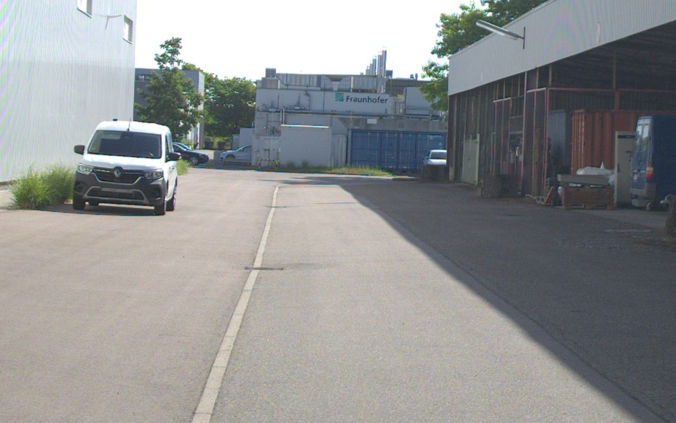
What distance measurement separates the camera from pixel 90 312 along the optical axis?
50.0 feet

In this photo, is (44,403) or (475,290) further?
(475,290)

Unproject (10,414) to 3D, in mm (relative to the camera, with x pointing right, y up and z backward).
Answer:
(-1779, -1092, -9681)

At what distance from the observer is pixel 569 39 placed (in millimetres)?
48750

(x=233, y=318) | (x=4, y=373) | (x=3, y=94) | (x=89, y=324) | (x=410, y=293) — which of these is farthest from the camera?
(x=3, y=94)

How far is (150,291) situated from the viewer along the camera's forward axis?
707 inches

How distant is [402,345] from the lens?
13655 millimetres

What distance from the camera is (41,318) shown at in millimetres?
14548

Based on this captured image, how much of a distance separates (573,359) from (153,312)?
4324mm

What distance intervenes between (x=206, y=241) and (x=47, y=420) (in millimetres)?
17688

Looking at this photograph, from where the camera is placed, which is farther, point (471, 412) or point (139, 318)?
point (139, 318)

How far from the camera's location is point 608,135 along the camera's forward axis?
4815cm

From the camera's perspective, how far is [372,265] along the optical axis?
23.3 m

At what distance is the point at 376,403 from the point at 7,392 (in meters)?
2.18

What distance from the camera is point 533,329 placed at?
1496cm

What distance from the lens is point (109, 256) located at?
74.1 ft

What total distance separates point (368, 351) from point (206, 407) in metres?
3.05

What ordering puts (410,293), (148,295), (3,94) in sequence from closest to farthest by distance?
1. (148,295)
2. (410,293)
3. (3,94)

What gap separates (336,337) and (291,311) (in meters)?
2.35

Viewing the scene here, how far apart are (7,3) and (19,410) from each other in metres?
33.4

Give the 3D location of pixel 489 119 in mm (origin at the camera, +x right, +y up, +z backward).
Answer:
(6191, 3716, -72840)

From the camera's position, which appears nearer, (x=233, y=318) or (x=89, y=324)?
(x=89, y=324)

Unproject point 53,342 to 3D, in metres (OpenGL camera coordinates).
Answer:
(-2.05, -0.94, -12.90)
